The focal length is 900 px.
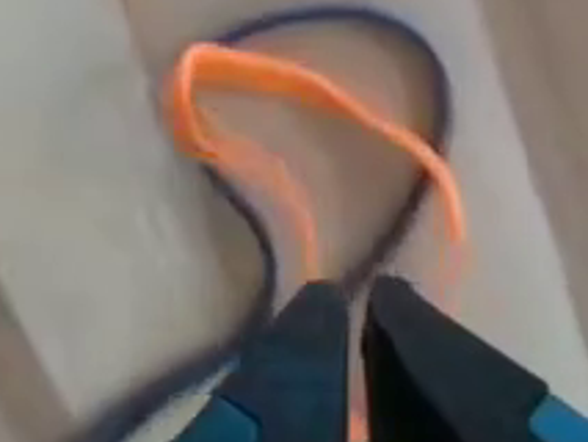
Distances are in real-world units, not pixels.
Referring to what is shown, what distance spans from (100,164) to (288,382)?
0.07 m

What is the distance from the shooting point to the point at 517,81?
0.14 metres

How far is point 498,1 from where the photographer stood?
132 mm

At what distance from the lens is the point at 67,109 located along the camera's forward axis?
138 mm

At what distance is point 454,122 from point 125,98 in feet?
0.17

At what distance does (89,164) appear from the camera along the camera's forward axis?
0.14 meters

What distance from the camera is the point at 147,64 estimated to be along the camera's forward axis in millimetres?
135

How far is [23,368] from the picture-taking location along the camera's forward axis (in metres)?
0.15

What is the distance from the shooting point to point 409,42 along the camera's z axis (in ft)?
0.44

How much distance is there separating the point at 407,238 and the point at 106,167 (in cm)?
4.9

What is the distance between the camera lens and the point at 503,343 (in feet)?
0.51

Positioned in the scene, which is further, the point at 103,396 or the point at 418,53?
the point at 103,396

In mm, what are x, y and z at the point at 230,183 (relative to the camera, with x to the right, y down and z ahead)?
(-10, -6, 142)

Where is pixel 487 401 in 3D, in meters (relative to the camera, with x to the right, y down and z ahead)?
(0.016, 0.014, 0.073)

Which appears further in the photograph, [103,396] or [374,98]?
[103,396]

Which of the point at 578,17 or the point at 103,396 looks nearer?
the point at 578,17

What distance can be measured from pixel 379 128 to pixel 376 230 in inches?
0.68

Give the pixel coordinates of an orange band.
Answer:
(305, 150)
